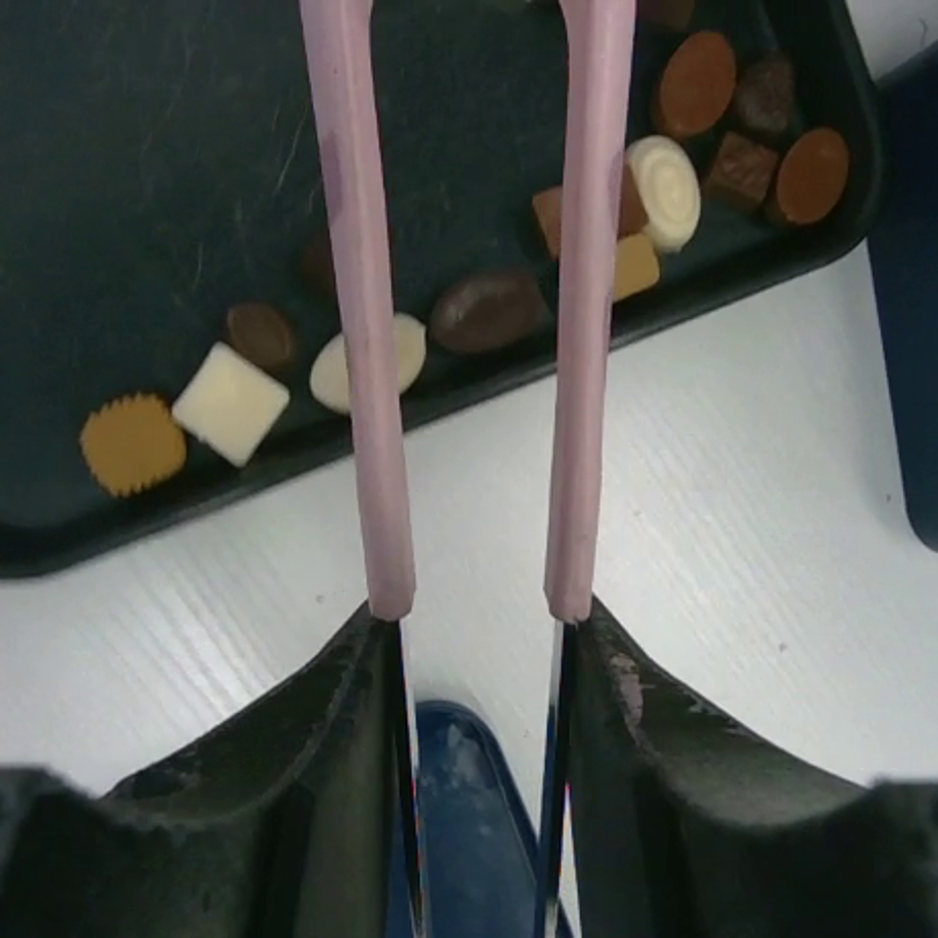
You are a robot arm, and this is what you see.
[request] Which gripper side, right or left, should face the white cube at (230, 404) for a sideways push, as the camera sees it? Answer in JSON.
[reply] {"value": "left"}
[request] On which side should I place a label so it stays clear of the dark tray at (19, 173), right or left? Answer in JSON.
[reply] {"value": "right"}
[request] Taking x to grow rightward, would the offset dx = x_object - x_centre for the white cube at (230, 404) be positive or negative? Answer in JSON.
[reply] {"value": "negative"}
